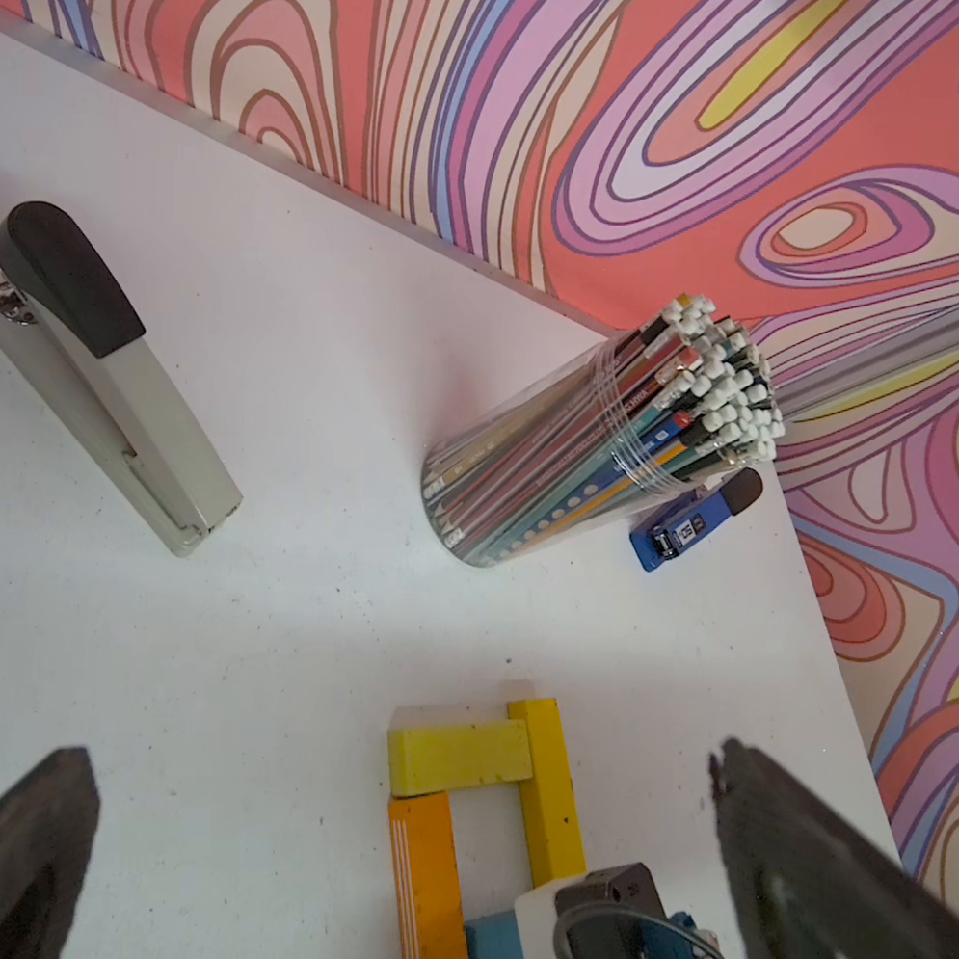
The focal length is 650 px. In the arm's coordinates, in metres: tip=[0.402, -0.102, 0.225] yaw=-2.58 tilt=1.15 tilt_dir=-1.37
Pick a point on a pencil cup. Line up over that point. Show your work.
Pencil cup: at (591, 451)
Where the gripper would land: (49, 823)
Offset right in the picture ≈ 0.177 m
Offset up in the picture ≈ 0.145 m
Picture right, in the arm's axes = (cos(yaw), sin(yaw)) = (cos(-2.58), sin(-2.58)) = (-0.846, -0.533)
Picture up, in the arm's axes = (-sin(yaw), cos(yaw)) = (0.533, -0.846)
Move = offset right · picture right + offset up · picture up = 0.177 · (-0.846, -0.533) + 0.145 · (0.533, -0.846) = (-0.072, -0.217) m
Target = tip + move = (0.402, -0.102) + (-0.072, -0.217) = (0.330, -0.319) m
Distance to move = √((-0.072)² + (-0.217)²) = 0.229 m
Lined up to begin with (within 0.02 m)? 0.229 ≥ 0.02, so no
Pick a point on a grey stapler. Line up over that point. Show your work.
Grey stapler: at (104, 374)
Where the gripper would land: (49, 823)
Offset right in the picture ≈ -0.028 m, after correcting for the viewing angle (in raw pixels, the point is right of the landing spot)
Offset up in the picture ≈ 0.145 m
Picture right, in the arm's axes = (cos(yaw), sin(yaw)) = (cos(-2.58), sin(-2.58)) = (-0.846, -0.533)
Picture up, in the arm's axes = (-sin(yaw), cos(yaw)) = (0.533, -0.846)
Move = offset right · picture right + offset up · picture up = -0.028 · (-0.846, -0.533) + 0.145 · (0.533, -0.846) = (0.101, -0.108) m
Target = tip + move = (0.402, -0.102) + (0.101, -0.108) = (0.503, -0.210) m
Distance to move = √(0.101² + (-0.108)²) = 0.148 m
Lined up to begin with (within 0.02 m)? 0.148 ≥ 0.02, so no
